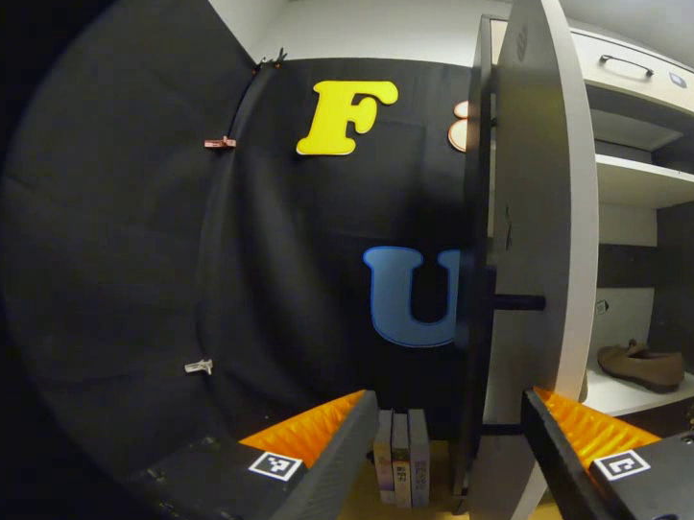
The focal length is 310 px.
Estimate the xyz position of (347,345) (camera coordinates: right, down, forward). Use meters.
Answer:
(-0.009, 0.295, 0.914)

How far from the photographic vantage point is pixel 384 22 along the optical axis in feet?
3.097

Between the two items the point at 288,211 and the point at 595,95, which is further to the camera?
the point at 288,211

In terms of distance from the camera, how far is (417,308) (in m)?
0.898

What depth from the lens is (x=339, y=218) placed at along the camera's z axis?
0.912 m

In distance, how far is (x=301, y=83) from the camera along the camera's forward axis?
94.5cm

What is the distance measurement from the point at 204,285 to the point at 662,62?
4.596 ft

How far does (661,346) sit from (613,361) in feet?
0.656

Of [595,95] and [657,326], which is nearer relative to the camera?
[595,95]

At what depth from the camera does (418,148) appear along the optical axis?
0.888 meters

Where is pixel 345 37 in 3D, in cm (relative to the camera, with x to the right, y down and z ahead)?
(-11.0, -100.9, 95.5)

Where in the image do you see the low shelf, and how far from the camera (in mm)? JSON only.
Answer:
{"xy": [618, 396], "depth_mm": 327}

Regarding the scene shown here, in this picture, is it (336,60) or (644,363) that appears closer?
(644,363)

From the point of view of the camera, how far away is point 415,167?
2.915 ft

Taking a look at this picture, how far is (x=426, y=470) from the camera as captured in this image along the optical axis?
46.4 centimetres

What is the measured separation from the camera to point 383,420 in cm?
60.2

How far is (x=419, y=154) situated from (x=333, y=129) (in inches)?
11.75

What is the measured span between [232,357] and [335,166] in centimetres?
76.1
